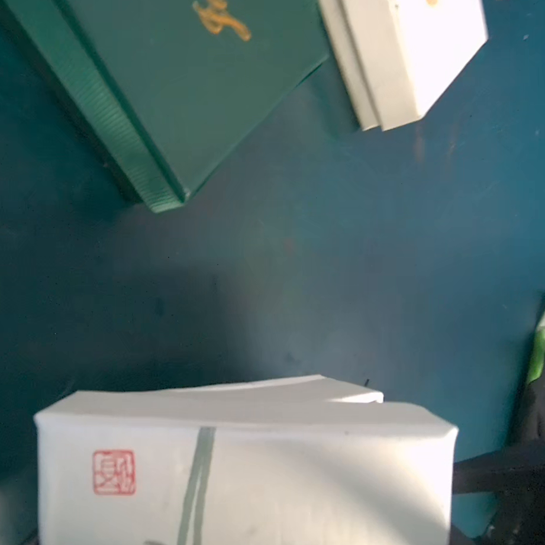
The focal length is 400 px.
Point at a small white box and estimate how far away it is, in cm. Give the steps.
Position in the image: (298, 496)
Opposite edges: (39, 507), (449, 507)
Size in the image = 449 - 39 = 410 px
Real size ≈ 7.7 cm
Distance = focal length · real size / size in the image = 400 · 7.7 / 410 = 7.5 cm
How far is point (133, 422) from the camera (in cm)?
7.4
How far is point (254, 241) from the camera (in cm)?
16.9
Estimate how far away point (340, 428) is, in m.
0.075
